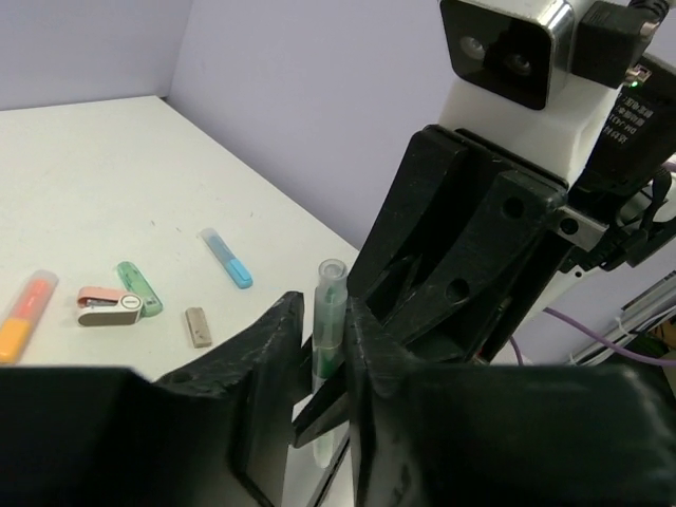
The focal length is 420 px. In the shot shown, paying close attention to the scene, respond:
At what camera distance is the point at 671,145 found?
180 millimetres

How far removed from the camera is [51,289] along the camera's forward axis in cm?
45.7

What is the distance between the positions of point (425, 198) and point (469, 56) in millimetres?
52

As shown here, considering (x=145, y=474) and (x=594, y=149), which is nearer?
(x=145, y=474)

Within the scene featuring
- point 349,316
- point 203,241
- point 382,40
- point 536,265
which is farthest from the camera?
point 382,40

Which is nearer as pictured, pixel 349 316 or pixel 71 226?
pixel 349 316

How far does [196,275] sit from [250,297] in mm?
81

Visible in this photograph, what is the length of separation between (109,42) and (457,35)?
0.768m

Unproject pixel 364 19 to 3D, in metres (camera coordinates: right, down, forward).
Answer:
(0.045, -0.398, 0.690)

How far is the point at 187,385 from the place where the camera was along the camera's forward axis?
70 millimetres

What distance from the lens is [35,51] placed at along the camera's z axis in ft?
2.011

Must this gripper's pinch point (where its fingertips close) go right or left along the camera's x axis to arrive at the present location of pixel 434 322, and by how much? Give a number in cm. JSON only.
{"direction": "right", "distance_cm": 4.1}

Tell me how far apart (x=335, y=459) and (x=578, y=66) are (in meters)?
0.475

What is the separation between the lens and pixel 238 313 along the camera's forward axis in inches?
22.46

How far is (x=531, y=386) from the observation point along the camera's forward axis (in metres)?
0.033

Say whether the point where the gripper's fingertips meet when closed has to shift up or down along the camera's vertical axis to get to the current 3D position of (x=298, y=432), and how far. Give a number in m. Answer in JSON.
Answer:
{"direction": "down", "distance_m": 0.045}

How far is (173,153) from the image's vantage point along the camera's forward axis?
29.83 inches

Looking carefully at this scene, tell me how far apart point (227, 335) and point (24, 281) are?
0.762 ft

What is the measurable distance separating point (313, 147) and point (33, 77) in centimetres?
46.5

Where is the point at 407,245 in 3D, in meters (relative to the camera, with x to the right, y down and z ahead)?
(0.027, -0.004, 0.159)

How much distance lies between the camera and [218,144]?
2.814 feet

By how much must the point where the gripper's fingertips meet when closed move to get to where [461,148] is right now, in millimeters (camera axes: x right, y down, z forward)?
(52, -57, 4)

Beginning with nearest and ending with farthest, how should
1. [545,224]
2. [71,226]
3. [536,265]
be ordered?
[545,224] → [536,265] → [71,226]

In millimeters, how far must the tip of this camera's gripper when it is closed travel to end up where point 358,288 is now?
20

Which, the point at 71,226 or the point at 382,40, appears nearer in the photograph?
the point at 71,226

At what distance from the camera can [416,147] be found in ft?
0.520

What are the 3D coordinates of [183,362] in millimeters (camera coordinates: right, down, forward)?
(-180, 122, 479)
